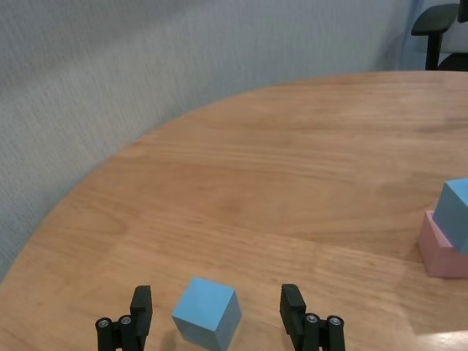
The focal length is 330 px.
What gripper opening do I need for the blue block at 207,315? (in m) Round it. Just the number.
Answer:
0.04
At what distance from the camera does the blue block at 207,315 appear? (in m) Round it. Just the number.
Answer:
0.19
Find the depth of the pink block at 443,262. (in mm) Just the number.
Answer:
196
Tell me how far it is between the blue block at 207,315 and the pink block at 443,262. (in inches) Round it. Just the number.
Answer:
6
